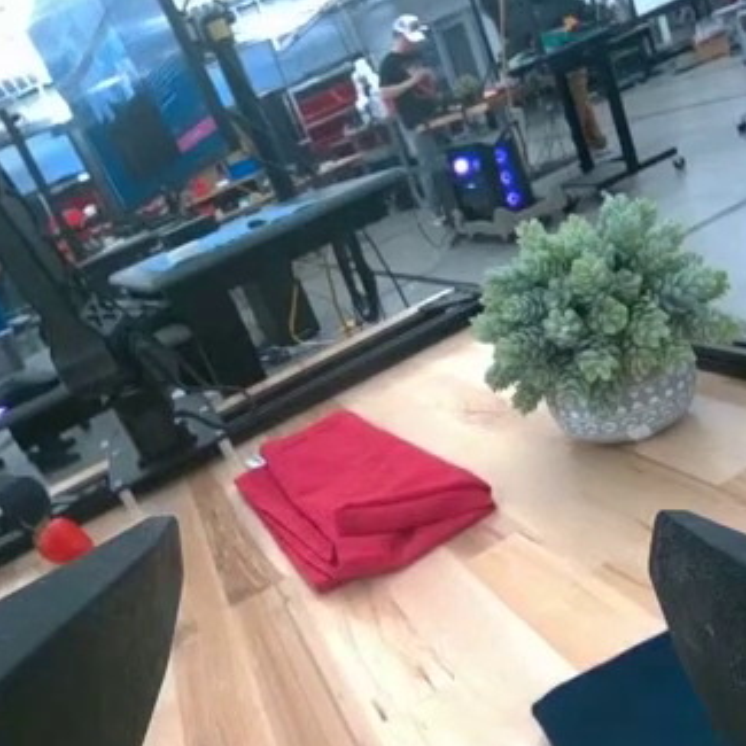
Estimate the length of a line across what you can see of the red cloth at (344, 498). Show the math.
True span: about 12.3 cm
Edges: (279, 540), (422, 450)
Apparent span = sqrt((422 - 279)^2 + (540 - 450)^2) = 169 px
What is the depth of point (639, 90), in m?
5.319
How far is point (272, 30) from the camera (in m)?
4.049
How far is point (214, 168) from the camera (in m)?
1.065
